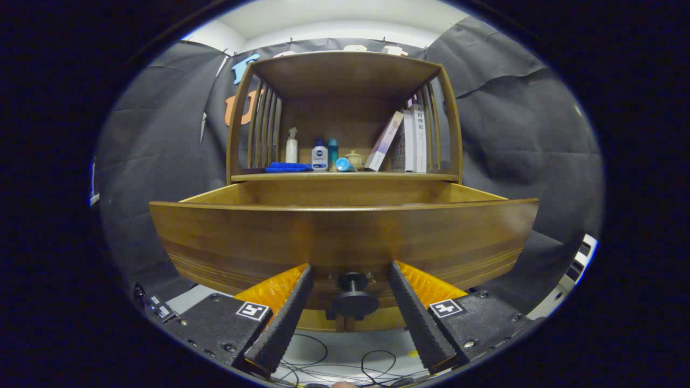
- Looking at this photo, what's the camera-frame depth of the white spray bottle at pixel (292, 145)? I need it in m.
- 0.605 m
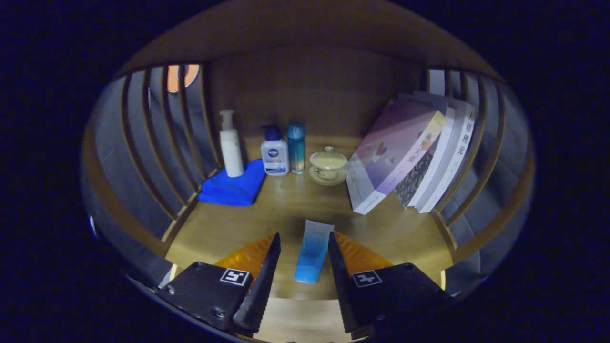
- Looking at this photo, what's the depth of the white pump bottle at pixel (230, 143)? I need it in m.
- 0.308 m
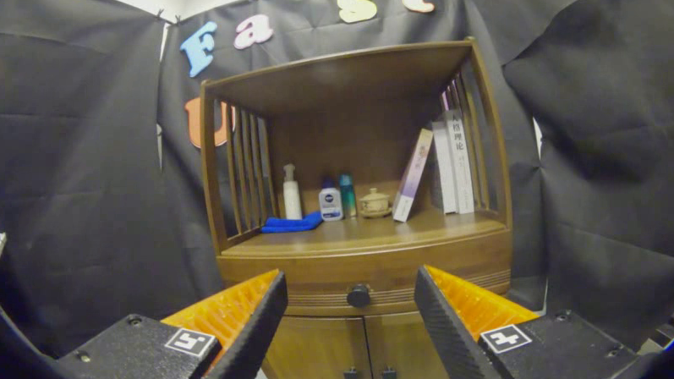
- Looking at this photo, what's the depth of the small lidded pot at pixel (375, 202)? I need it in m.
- 0.919 m
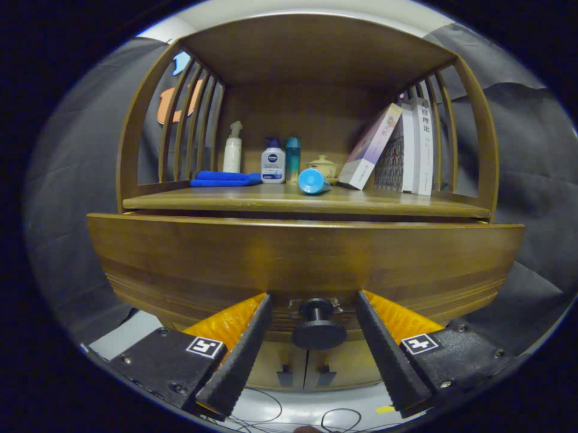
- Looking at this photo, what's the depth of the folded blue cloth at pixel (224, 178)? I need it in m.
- 0.391 m
